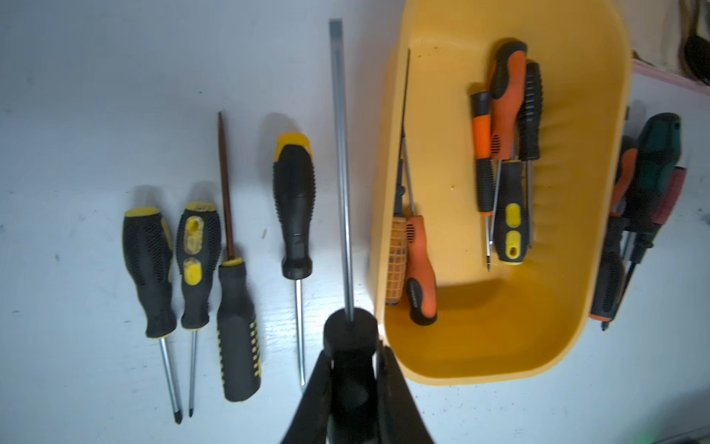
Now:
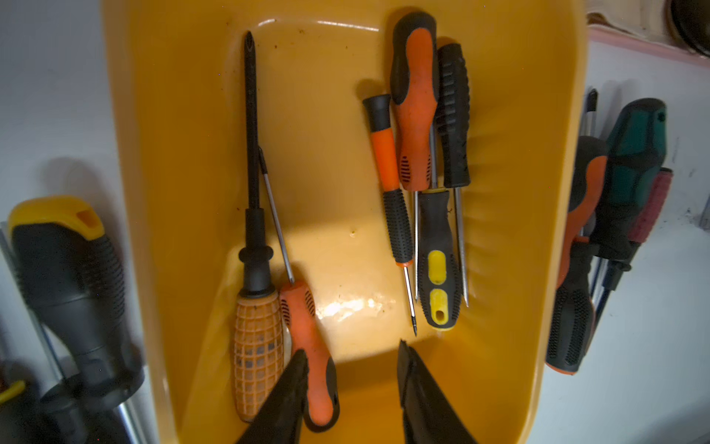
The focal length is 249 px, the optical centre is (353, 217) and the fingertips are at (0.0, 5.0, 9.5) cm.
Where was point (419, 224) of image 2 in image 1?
[500, 185]
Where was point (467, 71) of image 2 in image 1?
[542, 81]
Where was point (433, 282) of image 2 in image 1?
[510, 226]
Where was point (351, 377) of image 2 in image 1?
[440, 300]
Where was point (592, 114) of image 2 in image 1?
[626, 122]
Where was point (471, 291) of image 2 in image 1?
[535, 238]
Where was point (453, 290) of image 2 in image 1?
[524, 232]
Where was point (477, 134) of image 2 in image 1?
[546, 124]
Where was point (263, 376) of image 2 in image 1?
[399, 271]
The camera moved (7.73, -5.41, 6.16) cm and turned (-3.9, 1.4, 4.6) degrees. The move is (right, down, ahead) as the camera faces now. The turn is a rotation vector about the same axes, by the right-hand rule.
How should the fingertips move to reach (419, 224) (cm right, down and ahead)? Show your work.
In image 1: (500, 185)
Lens distortion: small
With the camera's turn undone = (500, 185) rotated by (3.9, -1.4, -4.6) degrees = (490, 157)
Parallax in x = 490 - 419 = 71 px
Pixels from centre = 490 - 353 = 137 px
Depth = (focal length * move right - pixels from centre * move ahead) / parallax = (249 * 7.73 - 137 * 6.16) / 71 = (1924.77 - 843.92) / 71 = 1080.85 / 71 = 15.2 cm
Right of the camera = (x - centre x) * depth / focal length = (419 - 353) * 15.2 / 249 = 4.0 cm
Down from the camera = (y - centre y) * depth / focal length = (224 - 217) * 15.2 / 249 = 0.4 cm
From the fingertips = (right, down, depth) - fingertips = (4.0, 0.4, 15.2) - (0.0, 5.0, 9.5) = (4.0, -4.6, 5.7) cm
Between the fingers? no
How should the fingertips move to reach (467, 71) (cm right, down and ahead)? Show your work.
In image 1: (542, 81)
Lens distortion: small
With the camera's turn undone = (542, 81) rotated by (3.9, -1.4, -4.6) degrees = (528, 46)
Parallax in x = 528 - 467 = 61 px
Pixels from centre = 528 - 353 = 175 px
Depth = (focal length * move right - pixels from centre * move ahead) / parallax = (249 * 7.73 - 175 * 6.16) / 61 = (1924.77 - 1078) / 61 = 846.77 / 61 = 13.9 cm
Right of the camera ~ 6.3 cm
Down from the camera ~ -7.7 cm
From the fingertips = (right, down, depth) - fingertips = (6.3, -7.7, 13.9) - (0.0, 5.0, 9.5) = (6.3, -12.7, 4.4) cm
Between the fingers? no
